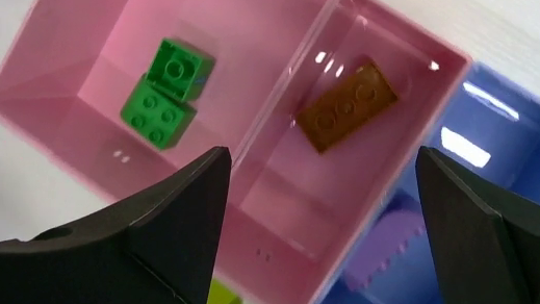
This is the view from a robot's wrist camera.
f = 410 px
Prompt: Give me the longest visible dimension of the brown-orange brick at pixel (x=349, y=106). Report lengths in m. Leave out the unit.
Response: 0.063

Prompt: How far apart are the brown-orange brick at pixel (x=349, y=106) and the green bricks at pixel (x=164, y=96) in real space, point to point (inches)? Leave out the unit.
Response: 4.9

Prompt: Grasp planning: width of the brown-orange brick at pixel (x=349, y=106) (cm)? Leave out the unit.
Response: 3.0

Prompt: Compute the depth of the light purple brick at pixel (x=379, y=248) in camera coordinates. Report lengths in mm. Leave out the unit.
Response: 241

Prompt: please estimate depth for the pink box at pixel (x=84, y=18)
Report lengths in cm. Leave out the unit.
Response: 26.8

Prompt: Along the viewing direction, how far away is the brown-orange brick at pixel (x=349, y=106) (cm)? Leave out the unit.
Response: 26.4

